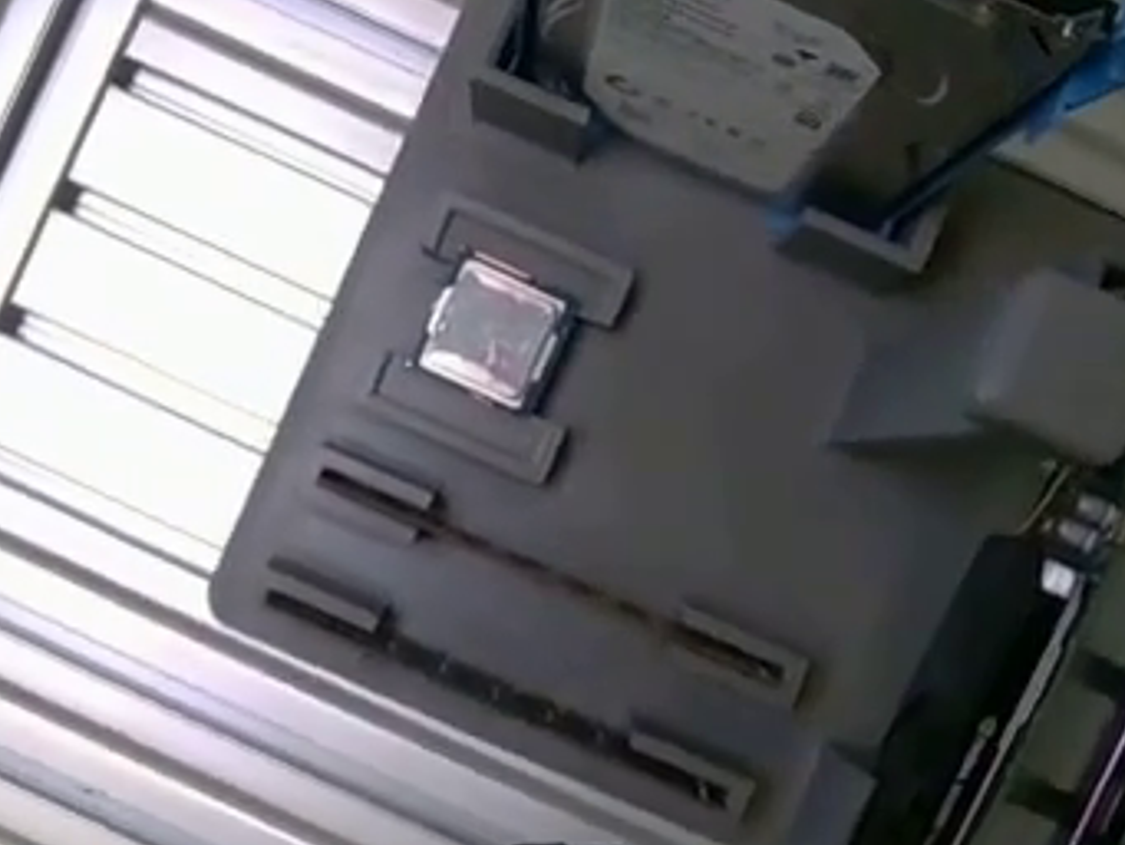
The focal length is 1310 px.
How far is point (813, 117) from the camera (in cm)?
29.3
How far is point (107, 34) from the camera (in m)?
0.374
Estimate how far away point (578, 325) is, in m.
0.367
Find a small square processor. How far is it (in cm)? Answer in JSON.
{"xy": [493, 338], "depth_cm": 35.6}
